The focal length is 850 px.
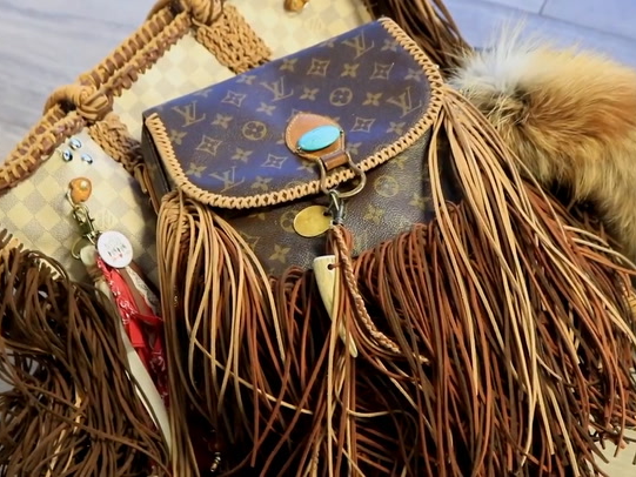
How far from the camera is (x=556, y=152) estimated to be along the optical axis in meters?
0.69

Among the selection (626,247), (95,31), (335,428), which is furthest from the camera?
(95,31)

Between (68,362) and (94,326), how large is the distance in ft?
0.11

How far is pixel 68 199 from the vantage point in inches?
27.1

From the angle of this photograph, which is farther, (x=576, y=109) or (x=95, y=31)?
(x=95, y=31)

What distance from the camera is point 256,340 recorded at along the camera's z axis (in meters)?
0.62

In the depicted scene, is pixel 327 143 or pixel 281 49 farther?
pixel 281 49

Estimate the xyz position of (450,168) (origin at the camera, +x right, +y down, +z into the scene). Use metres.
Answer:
(0.10, -0.05, 0.67)

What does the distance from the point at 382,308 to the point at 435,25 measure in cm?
34

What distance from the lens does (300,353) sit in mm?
615

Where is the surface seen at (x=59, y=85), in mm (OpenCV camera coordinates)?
(-355, -211, 1182)

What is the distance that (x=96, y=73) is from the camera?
741 mm

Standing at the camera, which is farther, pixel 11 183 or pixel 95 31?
pixel 95 31

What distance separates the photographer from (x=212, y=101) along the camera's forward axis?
2.27ft

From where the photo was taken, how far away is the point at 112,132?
28.4 inches

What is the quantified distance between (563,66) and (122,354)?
1.41 feet

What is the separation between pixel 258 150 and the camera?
67 centimetres

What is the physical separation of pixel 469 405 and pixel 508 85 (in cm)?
27

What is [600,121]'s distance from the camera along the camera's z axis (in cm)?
68

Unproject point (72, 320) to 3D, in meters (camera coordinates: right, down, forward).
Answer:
(-0.19, 0.06, 0.67)

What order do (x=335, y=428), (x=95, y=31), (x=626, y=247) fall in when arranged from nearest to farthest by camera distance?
1. (x=335, y=428)
2. (x=626, y=247)
3. (x=95, y=31)

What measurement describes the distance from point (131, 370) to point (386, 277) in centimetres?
22

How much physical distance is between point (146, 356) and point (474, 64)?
0.38 meters
